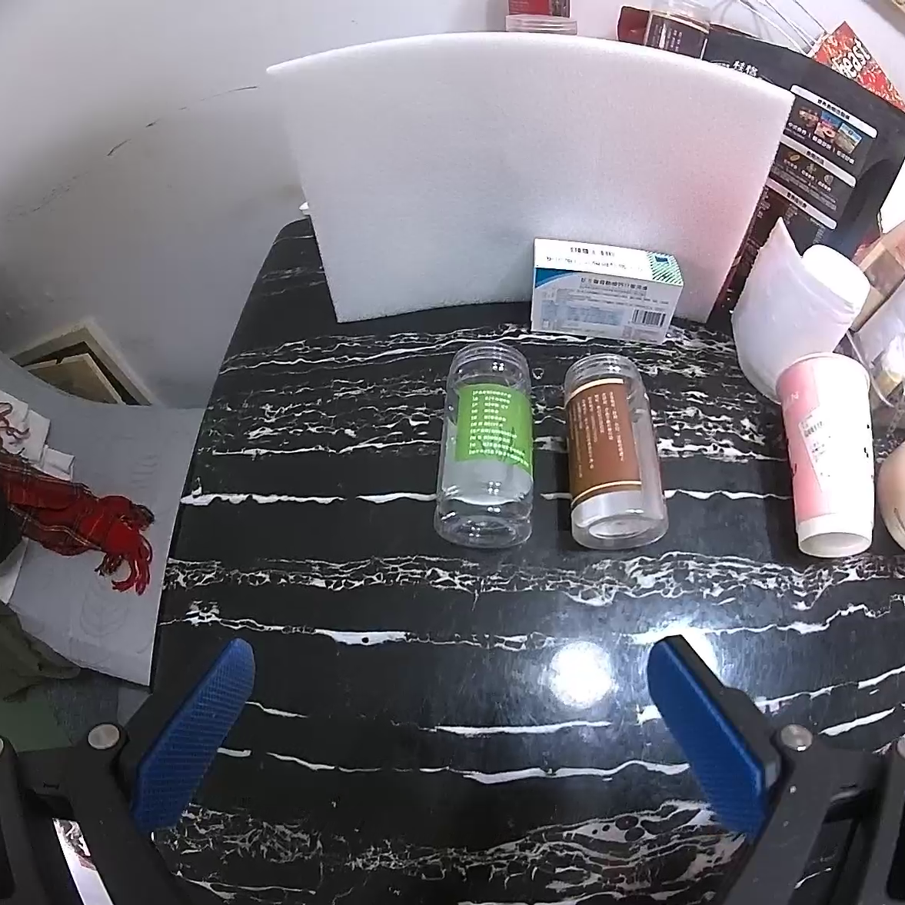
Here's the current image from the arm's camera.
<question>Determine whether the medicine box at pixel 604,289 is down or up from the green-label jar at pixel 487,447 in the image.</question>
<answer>Up.</answer>
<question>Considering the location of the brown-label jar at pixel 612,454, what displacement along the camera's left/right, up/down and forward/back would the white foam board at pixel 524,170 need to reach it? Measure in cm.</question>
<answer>Right: 4.2 cm / down: 21.3 cm / back: 1.6 cm.</answer>
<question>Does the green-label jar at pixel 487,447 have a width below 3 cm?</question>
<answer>Nope.</answer>
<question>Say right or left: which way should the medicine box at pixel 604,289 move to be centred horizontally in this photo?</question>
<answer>Left.</answer>
